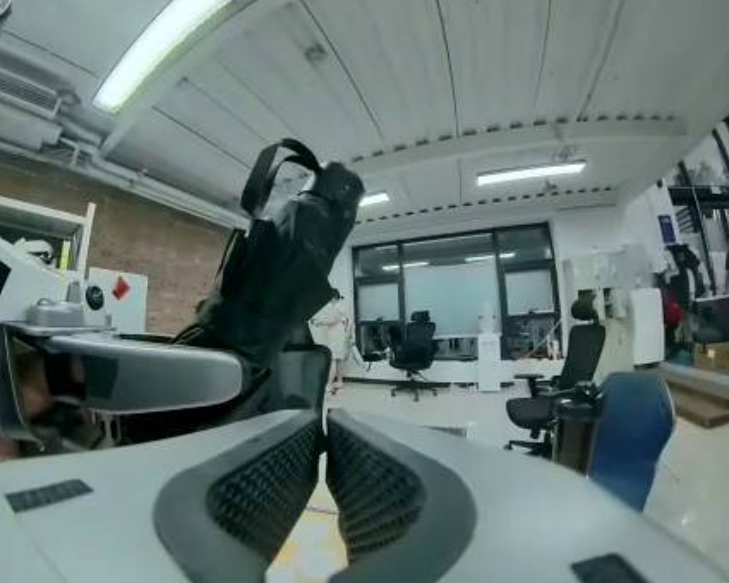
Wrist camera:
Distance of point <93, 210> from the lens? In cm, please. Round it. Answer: 131 centimetres
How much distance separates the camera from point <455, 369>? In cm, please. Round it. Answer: 398 centimetres
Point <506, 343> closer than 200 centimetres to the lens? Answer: no
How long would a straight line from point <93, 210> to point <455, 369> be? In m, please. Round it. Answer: 4.81 metres
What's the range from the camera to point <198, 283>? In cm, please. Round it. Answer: 301 centimetres
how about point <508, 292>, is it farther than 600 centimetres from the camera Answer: no
